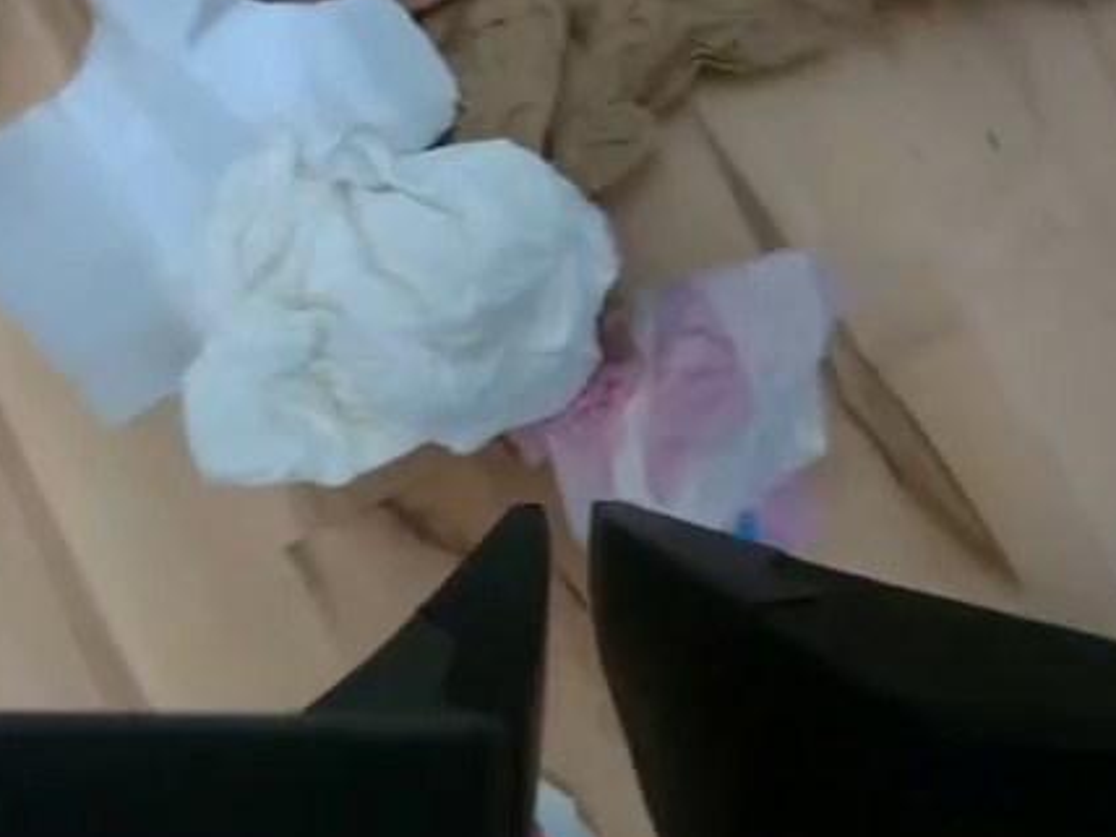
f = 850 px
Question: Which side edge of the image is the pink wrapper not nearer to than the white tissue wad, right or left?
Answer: Left

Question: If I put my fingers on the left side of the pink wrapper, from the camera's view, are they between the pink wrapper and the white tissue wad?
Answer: Yes

